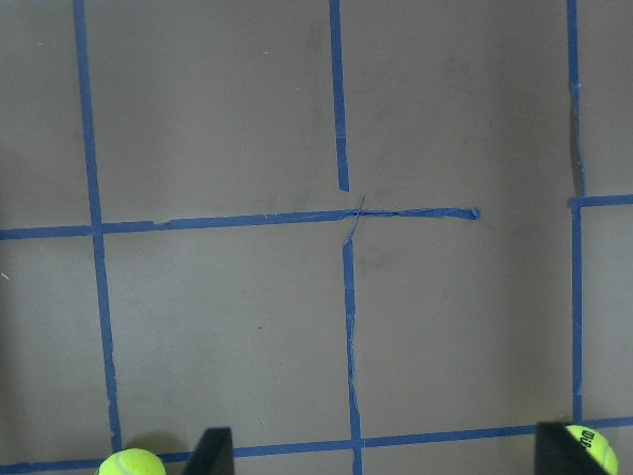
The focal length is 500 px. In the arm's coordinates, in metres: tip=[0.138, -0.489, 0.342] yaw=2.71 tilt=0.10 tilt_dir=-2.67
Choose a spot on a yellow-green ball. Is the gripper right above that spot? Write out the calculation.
Yellow-green ball: pixel (129, 474)
Going straight down, the gripper lands at: (337, 307)
Offset right in the image ≈ -0.196 m
Offset up in the image ≈ -0.143 m
Image right, in the arm's axes = (cos(yaw), sin(yaw)) = (cos(2.71), sin(2.71)) = (-0.908, 0.418)
Image up, in the arm's axes = (-sin(yaw), cos(yaw)) = (-0.418, -0.908)
Move = offset right · image right + offset up · image up = -0.196 · (-0.908, 0.418) + (-0.143) · (-0.418, -0.908) = (0.238, 0.048) m
Goal = tip + move = (0.138, -0.489) + (0.238, 0.048) = (0.376, -0.441) m
Length of the move = √(0.238² + 0.048²) = 0.243 m
Lined up (within 0.02 m)? 0.243 ≥ 0.02, so no
